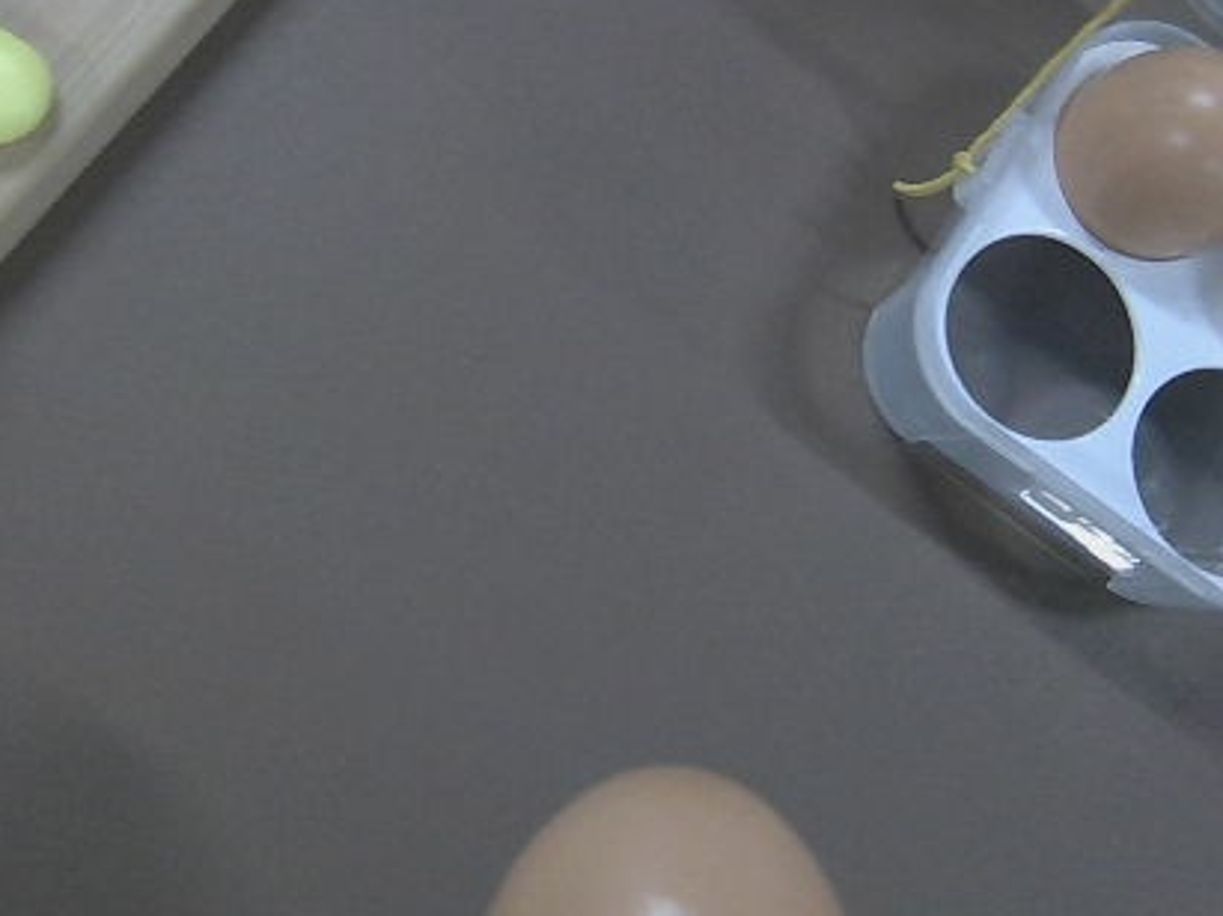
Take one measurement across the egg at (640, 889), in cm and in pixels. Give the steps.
Real span ~ 3.4 cm
Edges: (501, 889), (831, 889)
Span in the image = 831 - 501 = 330 px
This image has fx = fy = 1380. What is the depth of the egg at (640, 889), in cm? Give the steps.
Depth = focal length * real span / span in the image = 1380 * 3.4 / 330 = 14.2 cm
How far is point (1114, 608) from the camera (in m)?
0.299
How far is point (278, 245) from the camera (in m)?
0.286
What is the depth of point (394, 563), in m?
0.276
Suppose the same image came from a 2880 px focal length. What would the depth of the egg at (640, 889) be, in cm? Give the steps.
Depth = focal length * real span / span in the image = 2880 * 3.4 / 330 = 29.7 cm
